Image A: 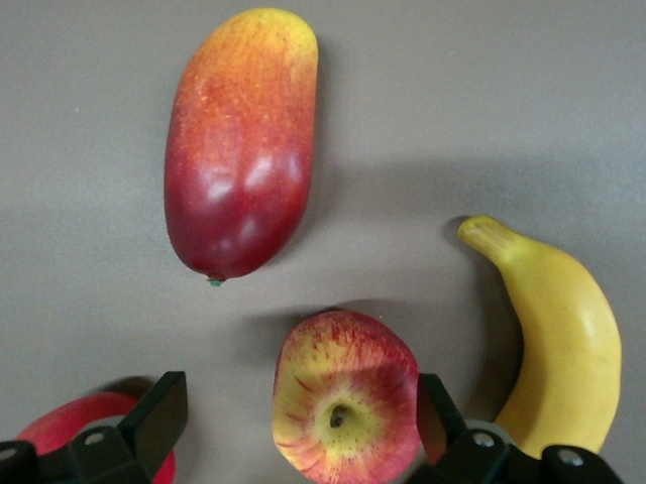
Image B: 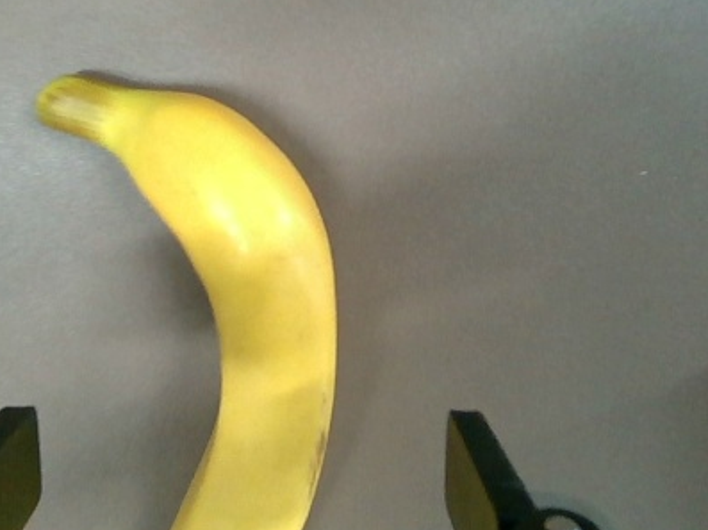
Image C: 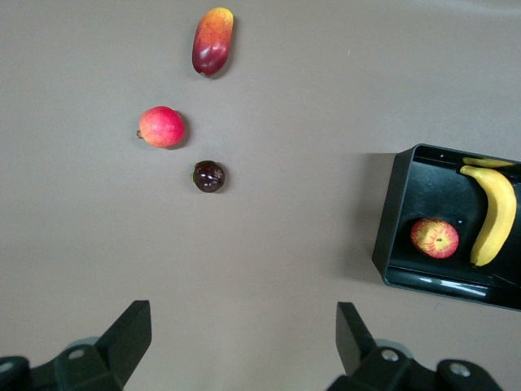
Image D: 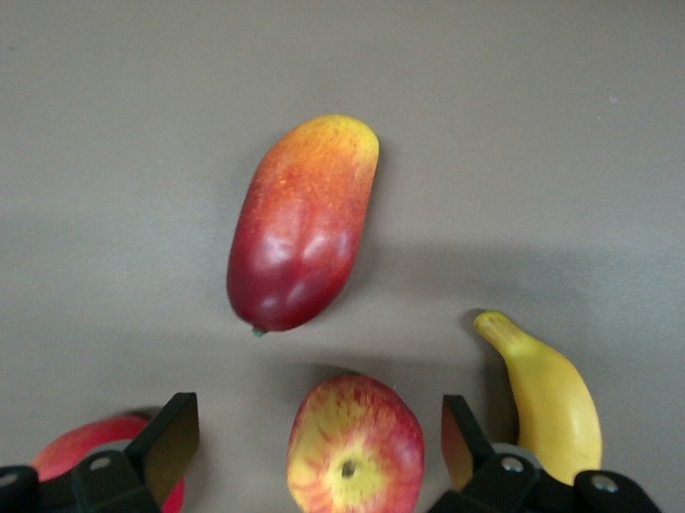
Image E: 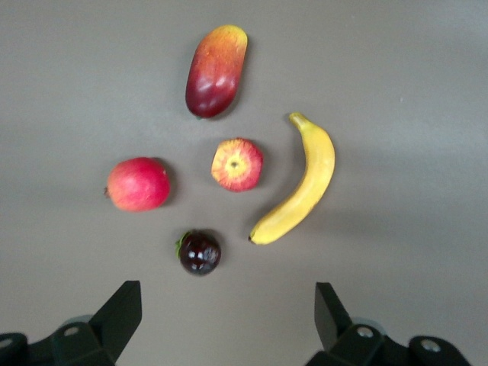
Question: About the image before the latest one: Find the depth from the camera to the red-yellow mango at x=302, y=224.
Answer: The red-yellow mango at x=302, y=224 sits about 19.7 centimeters away.

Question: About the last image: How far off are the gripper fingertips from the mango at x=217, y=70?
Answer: My estimate: 28.2 centimeters.

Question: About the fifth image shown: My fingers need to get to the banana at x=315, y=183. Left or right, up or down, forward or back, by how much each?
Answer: The move is 10.0 centimeters right, 4.6 centimeters up and 22.9 centimeters forward.

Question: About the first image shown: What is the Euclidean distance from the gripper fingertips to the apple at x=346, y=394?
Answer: The apple at x=346, y=394 is 2.1 centimeters away.

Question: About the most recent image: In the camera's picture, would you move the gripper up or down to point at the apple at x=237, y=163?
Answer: I'd say up.

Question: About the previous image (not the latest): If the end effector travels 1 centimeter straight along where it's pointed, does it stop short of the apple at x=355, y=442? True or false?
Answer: True.

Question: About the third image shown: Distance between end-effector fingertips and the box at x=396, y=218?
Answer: It's 43.8 centimeters.

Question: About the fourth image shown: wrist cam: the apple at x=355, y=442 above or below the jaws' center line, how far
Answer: Estimate: 2.3 centimeters down.

